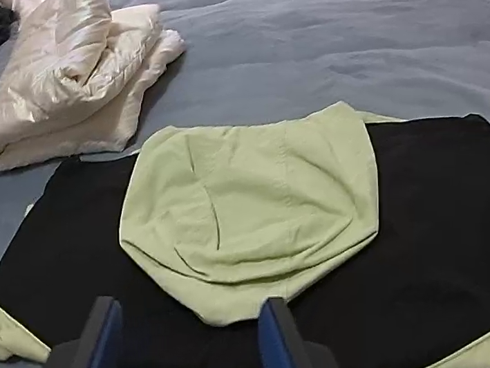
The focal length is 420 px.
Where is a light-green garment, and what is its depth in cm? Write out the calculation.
Pixel: (231, 216)
Edges: (119, 238), (377, 200)
Size in pixels = √((377 - 119)² + (238 - 200)²) = 261 px
True size ≈ 23.7 cm
Distance from the camera = focal length · true size / size in pixels = 420 · 23.7 / 261 = 38.1 cm
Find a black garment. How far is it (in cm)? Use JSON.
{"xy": [466, 244], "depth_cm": 28.9}
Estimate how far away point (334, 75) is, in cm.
56.1
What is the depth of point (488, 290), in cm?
25.4
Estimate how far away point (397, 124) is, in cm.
42.6
